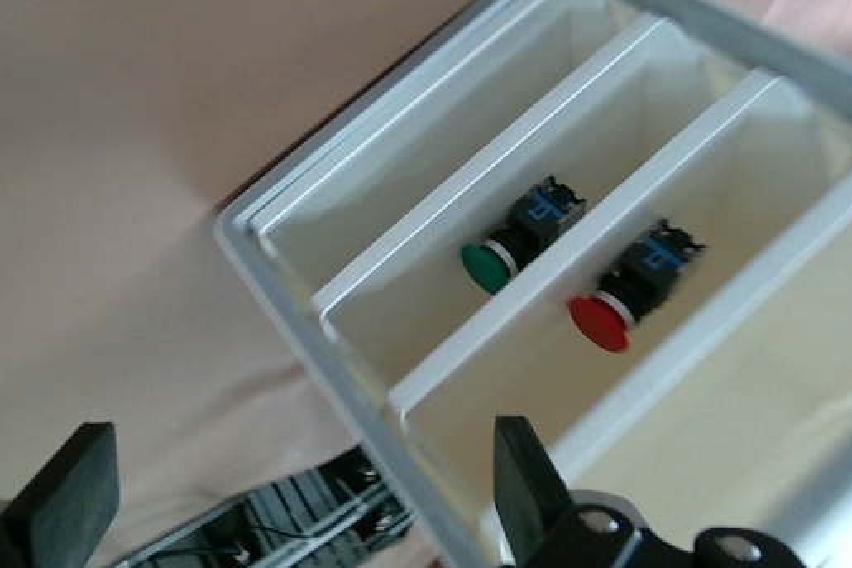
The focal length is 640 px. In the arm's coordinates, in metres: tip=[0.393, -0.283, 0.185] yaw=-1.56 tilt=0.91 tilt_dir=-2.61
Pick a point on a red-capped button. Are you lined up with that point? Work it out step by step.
Red-capped button: at (596, 317)
Going straight down, the gripper lands at: (75, 53)
Error right in the picture: about 0.192 m
Error up in the picture: about -0.156 m
Picture right, in the arm's axes = (cos(yaw), sin(yaw)) = (cos(-1.56), sin(-1.56)) = (0.011, -1.000)
Picture up, in the arm's axes = (-sin(yaw), cos(yaw)) = (1.000, 0.011)
Move = error right * picture right + error up * picture up = 0.192 * (0.011, -1.000) + (-0.156) * (1.000, 0.011) = (-0.154, -0.194) m
Goal = tip + move = (0.393, -0.283) + (-0.154, -0.194) = (0.239, -0.477) m
Length of the move = sqrt((-0.154)^2 + (-0.194)^2) = 0.248 m
Lined up (within 0.02 m)? 0.248 >= 0.02, so no
